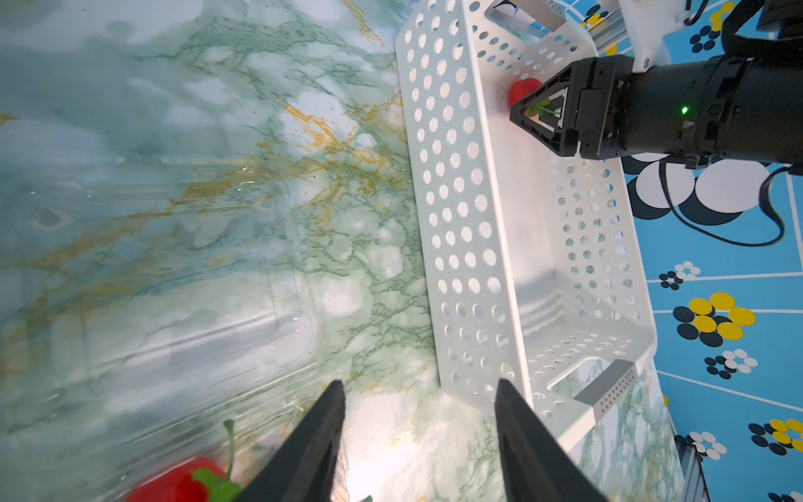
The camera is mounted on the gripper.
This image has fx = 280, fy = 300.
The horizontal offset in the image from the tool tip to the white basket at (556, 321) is 16 cm right.
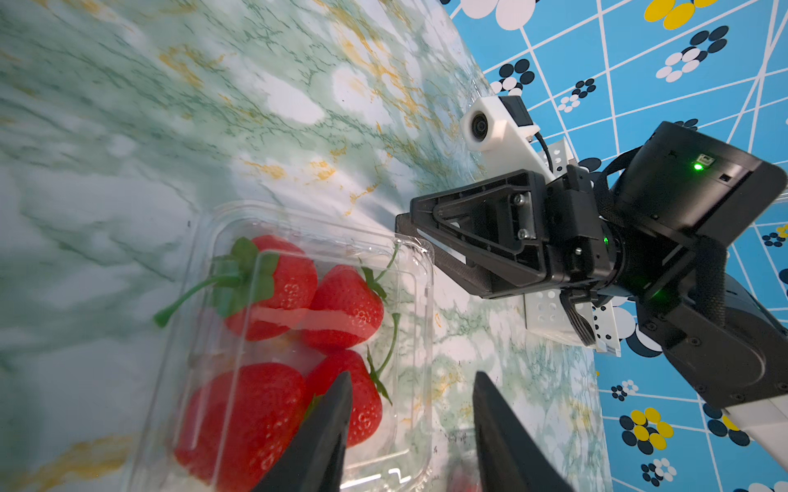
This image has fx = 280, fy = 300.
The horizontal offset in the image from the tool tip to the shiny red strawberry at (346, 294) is 3 cm left.
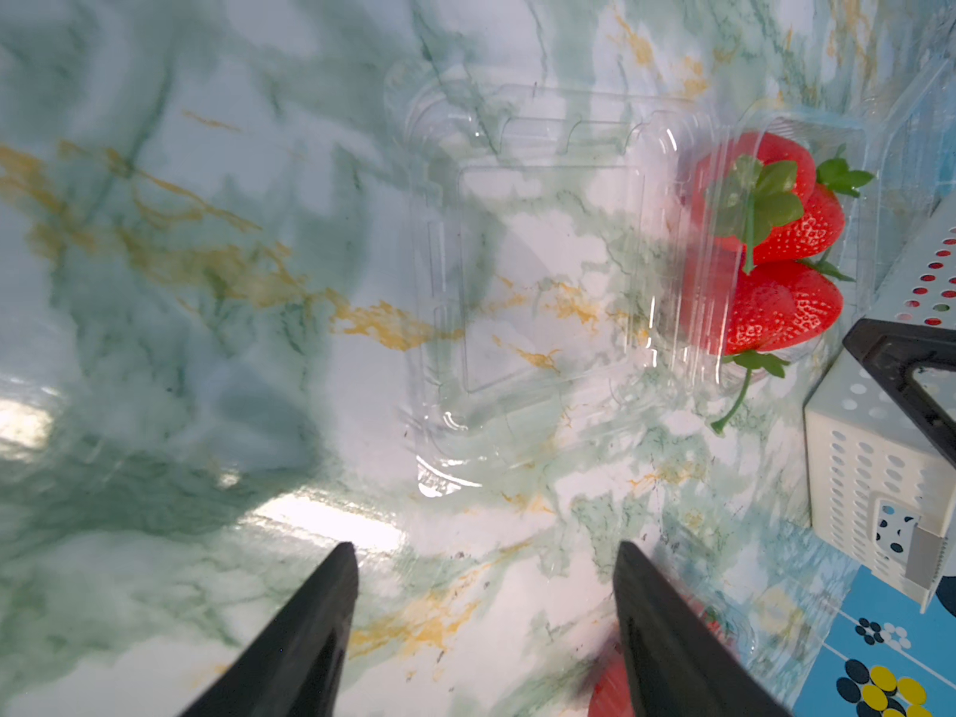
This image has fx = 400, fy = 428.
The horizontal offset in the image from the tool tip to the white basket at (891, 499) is 29 cm right.
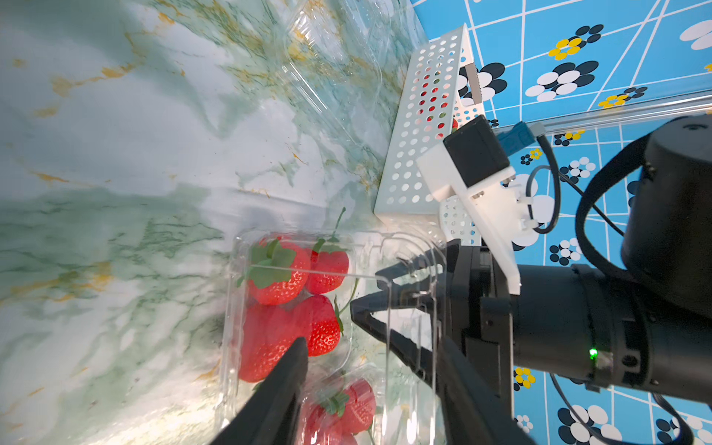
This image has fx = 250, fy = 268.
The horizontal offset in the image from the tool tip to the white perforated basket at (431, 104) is 8 cm right.
